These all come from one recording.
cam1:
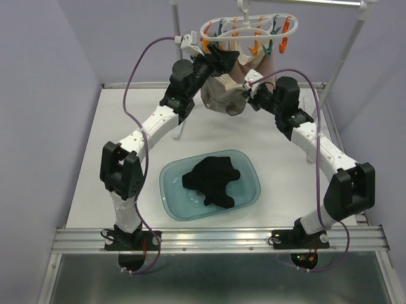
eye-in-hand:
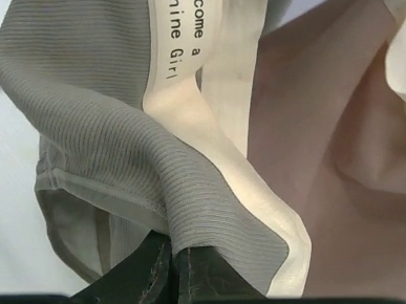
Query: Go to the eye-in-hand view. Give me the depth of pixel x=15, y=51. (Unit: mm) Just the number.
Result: 148
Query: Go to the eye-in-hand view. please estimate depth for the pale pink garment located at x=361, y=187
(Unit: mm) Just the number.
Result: 252
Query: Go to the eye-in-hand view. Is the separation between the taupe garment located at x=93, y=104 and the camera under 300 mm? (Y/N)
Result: Y
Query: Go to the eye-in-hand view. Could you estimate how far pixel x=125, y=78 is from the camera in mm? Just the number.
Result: 160
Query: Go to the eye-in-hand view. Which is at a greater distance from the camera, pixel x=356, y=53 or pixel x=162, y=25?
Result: pixel x=356, y=53
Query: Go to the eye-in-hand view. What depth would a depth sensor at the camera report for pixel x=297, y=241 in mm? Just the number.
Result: 175
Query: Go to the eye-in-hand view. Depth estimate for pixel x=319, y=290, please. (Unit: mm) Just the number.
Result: 265
